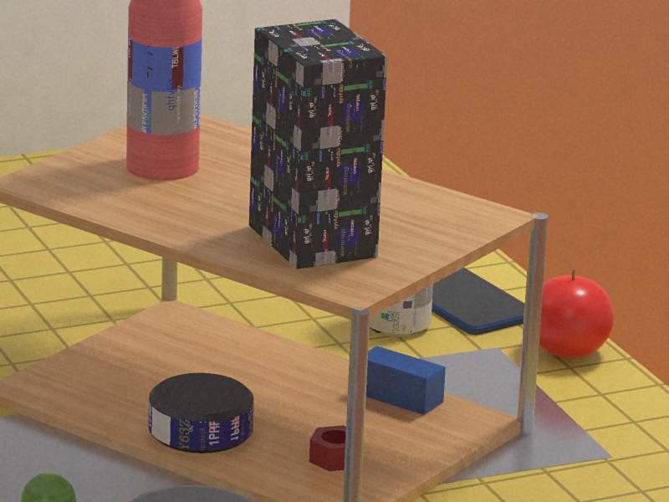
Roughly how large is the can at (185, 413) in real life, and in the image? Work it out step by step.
Actual span ≈ 8.3 cm
Endpoints: (149, 413), (252, 413)
Span in the image = 252 - 149 = 103 px
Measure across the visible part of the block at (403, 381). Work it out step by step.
Actual span ≈ 4.3 cm
Endpoints: (396, 406), (411, 356)
Span in the image = √((411 - 396)² + (406 - 356)²) = 52 px
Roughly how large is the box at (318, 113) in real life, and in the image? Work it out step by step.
Actual span ≈ 19.1 cm
Endpoints: (314, 266), (321, 20)
Span in the image = √((321 - 314)² + (266 - 20)²) = 246 px
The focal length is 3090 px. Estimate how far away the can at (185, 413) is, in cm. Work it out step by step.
Depth = focal length · actual span / span in the image = 3090 · 8.3 / 103 = 249.0 cm
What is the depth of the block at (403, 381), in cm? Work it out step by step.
Depth = focal length · actual span / span in the image = 3090 · 4.3 / 52 = 255.5 cm
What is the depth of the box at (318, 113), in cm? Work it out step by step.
Depth = focal length · actual span / span in the image = 3090 · 19.1 / 246 = 239.9 cm
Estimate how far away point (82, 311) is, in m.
2.75
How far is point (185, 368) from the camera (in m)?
2.63
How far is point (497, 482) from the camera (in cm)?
247.8
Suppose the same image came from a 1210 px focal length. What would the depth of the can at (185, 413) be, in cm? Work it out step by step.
Depth = focal length · actual span / span in the image = 1210 · 8.3 / 103 = 97.5 cm
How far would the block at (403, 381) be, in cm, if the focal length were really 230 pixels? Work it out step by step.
Depth = focal length · actual span / span in the image = 230 · 4.3 / 52 = 19.0 cm
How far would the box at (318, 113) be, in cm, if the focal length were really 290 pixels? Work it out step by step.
Depth = focal length · actual span / span in the image = 290 · 19.1 / 246 = 22.5 cm
